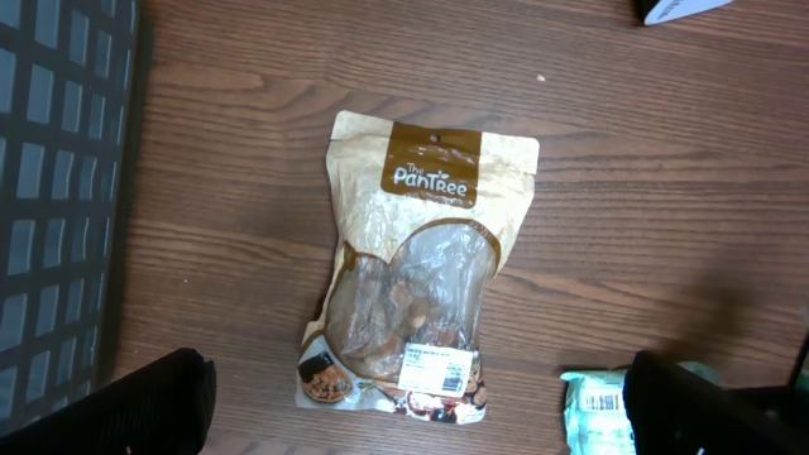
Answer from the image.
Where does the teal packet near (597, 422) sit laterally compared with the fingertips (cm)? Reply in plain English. With respect to the gripper tips, the lateral displacement of the teal packet near (597, 422) is 14.6 cm right.
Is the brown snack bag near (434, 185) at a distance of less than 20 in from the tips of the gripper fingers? yes
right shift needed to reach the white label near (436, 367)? yes
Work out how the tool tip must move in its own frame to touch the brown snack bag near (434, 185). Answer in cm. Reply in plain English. Using the gripper's own axes, the move from the fingertips to the brown snack bag near (434, 185) is 1.8 cm right, 3.0 cm down and 21.1 cm forward.
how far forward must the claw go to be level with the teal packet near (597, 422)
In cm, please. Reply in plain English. The approach depth from the fingertips to the teal packet near (597, 422) is about 14.6 cm.
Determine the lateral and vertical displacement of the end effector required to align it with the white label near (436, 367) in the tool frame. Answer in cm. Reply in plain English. The in-plane displacement from the gripper axis to the white label near (436, 367) amounts to 2.0 cm right and 14.7 cm down.
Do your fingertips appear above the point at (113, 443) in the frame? Yes.
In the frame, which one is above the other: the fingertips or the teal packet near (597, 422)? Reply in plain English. The fingertips appear above the teal packet near (597, 422) in the frame.
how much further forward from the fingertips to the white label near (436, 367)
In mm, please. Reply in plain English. Moving straight along its axis, the tool tip reaches the level of the white label near (436, 367) after 151 mm.
